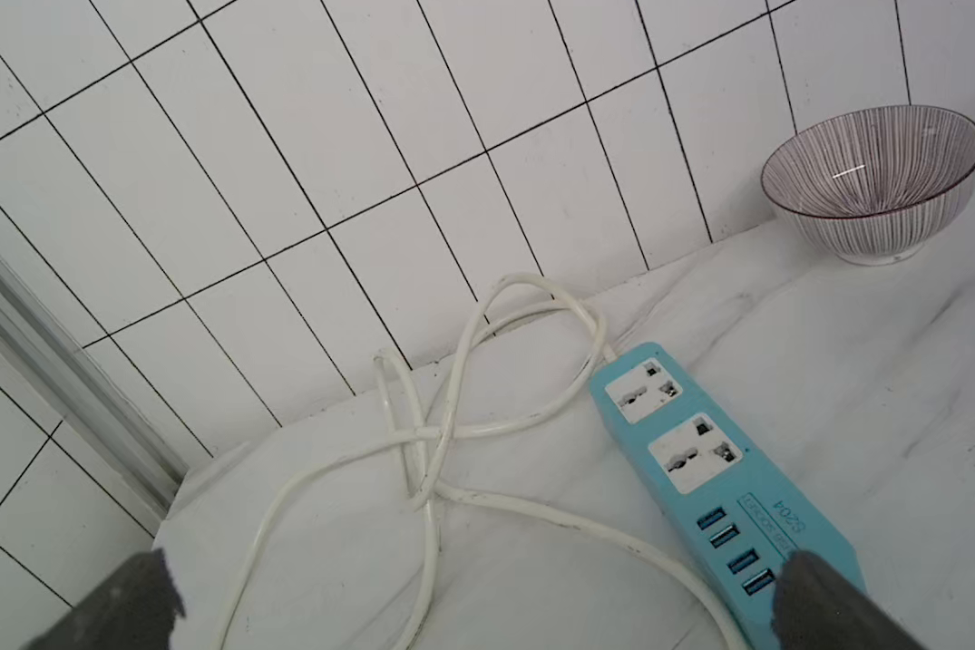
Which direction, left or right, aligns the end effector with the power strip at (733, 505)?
Right, that's it.
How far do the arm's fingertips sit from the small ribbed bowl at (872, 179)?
That's about 39.8 cm.
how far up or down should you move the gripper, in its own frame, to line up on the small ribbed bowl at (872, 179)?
Move the gripper 5.7 cm down.
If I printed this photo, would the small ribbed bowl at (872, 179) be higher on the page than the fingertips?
Yes.
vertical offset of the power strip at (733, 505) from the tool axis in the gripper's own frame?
Move 12.1 cm down.
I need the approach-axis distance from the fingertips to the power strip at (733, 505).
The power strip at (733, 505): 11.7 cm.
